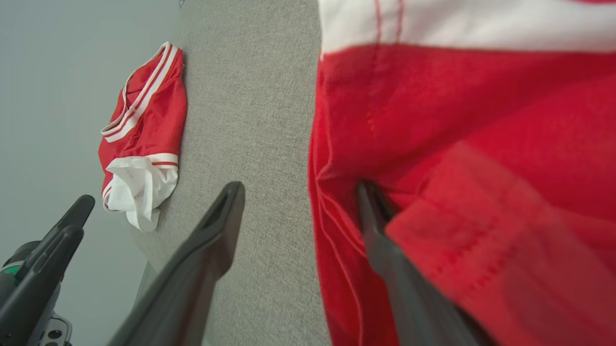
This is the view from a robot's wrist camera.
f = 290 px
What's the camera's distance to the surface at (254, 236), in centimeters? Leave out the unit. 20.6
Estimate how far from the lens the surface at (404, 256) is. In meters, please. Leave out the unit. 0.077
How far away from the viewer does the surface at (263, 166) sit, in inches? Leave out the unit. 8.3
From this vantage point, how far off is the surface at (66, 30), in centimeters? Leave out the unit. 61.7
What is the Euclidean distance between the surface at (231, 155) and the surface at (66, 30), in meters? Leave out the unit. 0.697
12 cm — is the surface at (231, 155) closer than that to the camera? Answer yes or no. no
